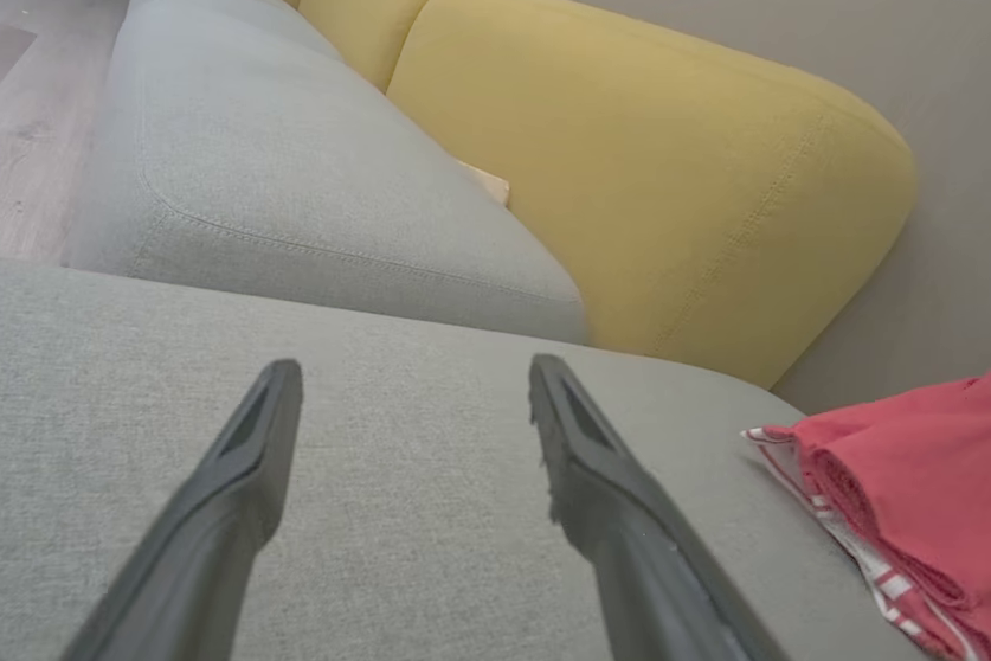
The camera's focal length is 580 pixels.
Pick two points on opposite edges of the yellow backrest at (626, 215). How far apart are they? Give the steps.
True size ≈ 44.0 cm
Endpoints: (590, 331), (685, 35)
Size in pixels = √((685 - 590)² + (331 - 35)²) = 311 px
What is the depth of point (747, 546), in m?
0.30
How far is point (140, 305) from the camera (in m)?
0.29
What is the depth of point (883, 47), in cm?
79.9
